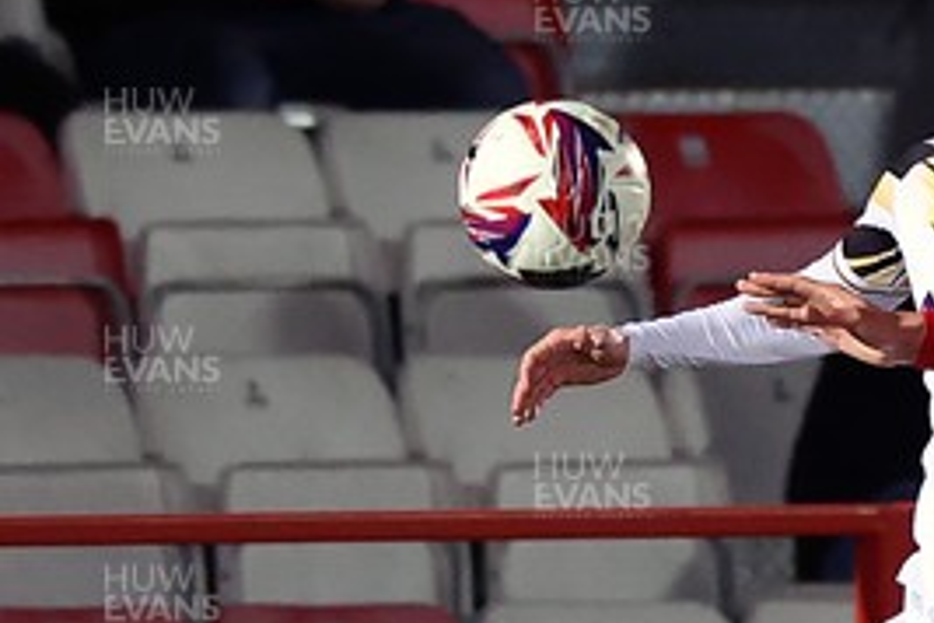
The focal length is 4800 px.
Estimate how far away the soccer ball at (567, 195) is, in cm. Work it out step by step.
Edges: (457, 193), (652, 193)
True span ≈ 28.3 cm
Apparent span = 652 − 457 = 195 px
Distance = focal length × true span ÷ apparent span = 4800 × 28.3 ÷ 195 = 696.6 cm
